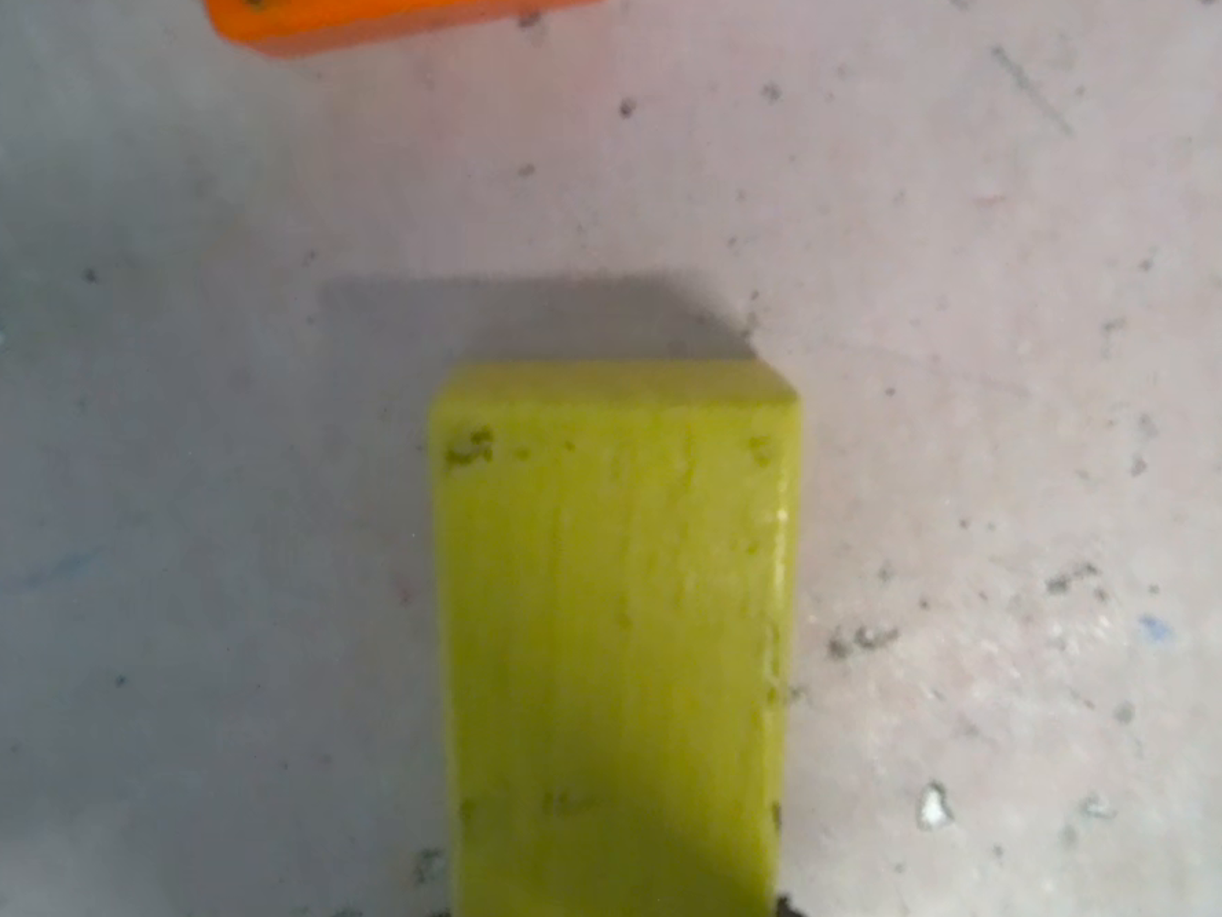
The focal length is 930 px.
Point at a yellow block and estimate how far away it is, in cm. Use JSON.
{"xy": [614, 667], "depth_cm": 7.3}
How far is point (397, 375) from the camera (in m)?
0.081
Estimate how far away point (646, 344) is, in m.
0.081
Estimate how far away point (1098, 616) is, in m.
0.089
